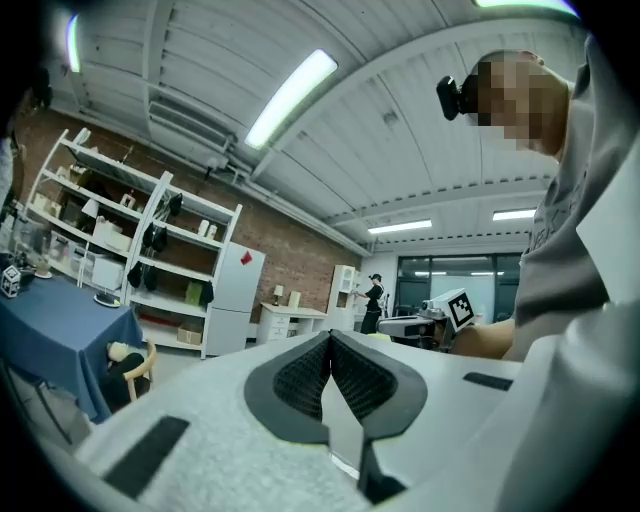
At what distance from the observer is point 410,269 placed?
3929 millimetres

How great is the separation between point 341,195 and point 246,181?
161.7 cm

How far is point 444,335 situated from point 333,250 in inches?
144.20

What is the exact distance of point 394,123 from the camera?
1176mm

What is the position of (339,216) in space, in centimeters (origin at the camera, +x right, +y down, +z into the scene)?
(31.0, -89.0, 328.3)

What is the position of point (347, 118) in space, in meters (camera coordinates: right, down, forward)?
(0.230, -1.456, 1.259)

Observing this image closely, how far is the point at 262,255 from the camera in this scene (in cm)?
199.8

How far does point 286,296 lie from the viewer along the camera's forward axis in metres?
2.895

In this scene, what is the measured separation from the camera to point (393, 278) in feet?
12.962

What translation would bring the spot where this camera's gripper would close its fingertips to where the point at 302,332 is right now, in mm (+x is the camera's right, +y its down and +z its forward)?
(-451, 1411, 2610)

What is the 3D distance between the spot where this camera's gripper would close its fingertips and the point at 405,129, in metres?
1.965

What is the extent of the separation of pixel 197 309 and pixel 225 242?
2.873ft

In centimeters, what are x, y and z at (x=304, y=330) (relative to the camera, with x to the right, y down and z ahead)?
(-40.0, 140.9, 270.0)

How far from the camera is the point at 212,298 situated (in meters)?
1.463

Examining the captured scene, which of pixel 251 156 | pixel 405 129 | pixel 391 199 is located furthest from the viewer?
pixel 391 199

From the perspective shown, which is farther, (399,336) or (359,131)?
(359,131)

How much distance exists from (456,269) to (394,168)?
307.3 cm

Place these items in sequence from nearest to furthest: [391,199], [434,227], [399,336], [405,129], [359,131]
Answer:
[399,336] → [405,129] → [359,131] → [391,199] → [434,227]

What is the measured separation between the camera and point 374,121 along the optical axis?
4.014 feet

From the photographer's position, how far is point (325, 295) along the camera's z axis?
3.601m

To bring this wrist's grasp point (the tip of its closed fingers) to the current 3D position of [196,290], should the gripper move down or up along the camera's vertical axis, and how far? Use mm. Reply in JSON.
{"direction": "down", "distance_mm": 368}

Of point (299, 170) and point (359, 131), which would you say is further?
point (299, 170)

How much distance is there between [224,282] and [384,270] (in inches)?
152.59

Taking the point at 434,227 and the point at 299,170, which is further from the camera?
the point at 434,227

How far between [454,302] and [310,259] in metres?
3.169

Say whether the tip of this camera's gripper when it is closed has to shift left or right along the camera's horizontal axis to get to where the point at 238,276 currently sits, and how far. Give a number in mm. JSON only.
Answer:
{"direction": "left", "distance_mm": 1112}

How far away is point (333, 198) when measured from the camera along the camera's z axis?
2.776 m
